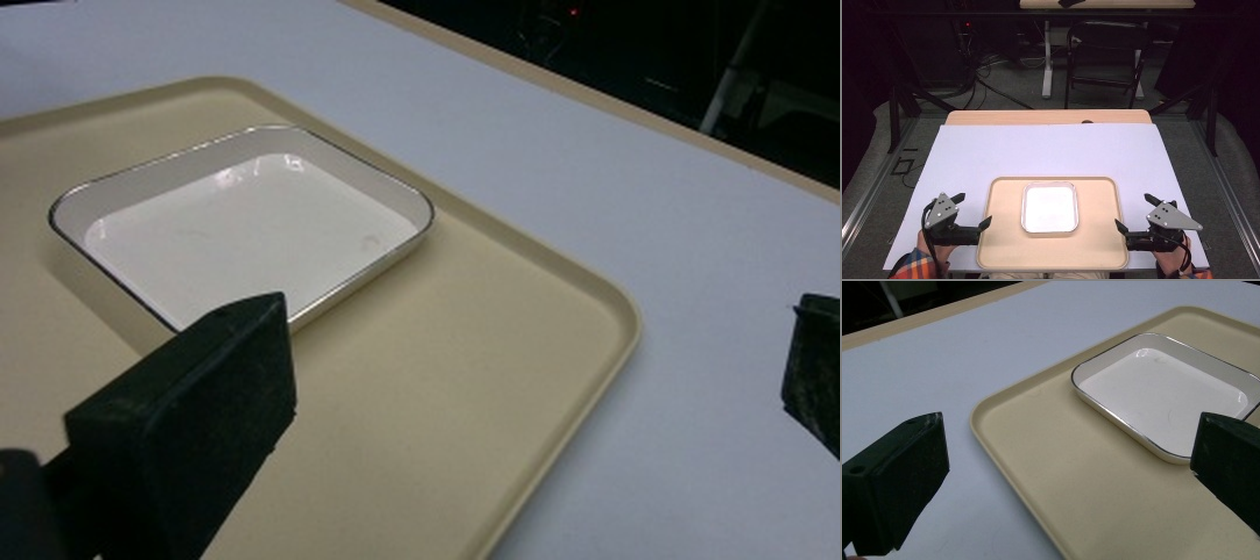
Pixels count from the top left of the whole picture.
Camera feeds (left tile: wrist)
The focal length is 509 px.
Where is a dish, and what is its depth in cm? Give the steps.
Position in the image: (234, 227)
Endpoints: (116, 281), (404, 185)
Span in the image = √((404 - 116)² + (281 - 185)²) = 304 px
Actual span ≈ 15.9 cm
Depth = focal length · actual span / span in the image = 509 · 15.9 / 304 = 26.6 cm
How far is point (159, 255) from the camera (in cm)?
26.0
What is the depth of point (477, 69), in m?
0.515
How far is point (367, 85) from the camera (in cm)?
44.9
